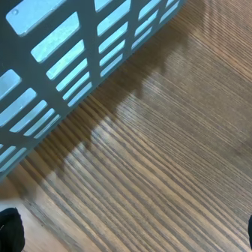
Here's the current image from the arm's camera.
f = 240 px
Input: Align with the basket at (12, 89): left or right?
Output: My answer: left.
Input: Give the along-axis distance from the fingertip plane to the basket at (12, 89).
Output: 0.040 m more.
